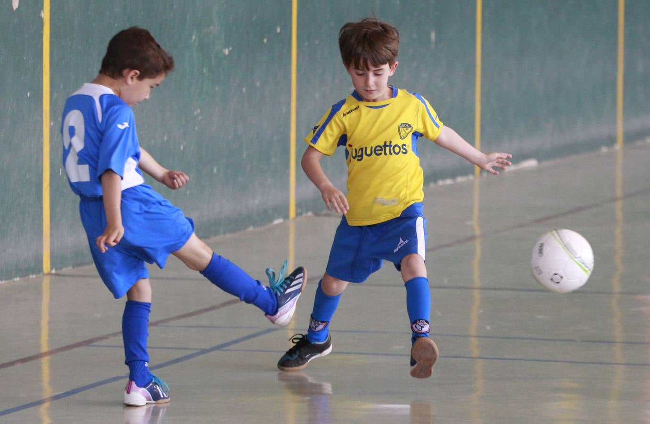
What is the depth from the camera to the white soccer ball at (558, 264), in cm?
1146.1
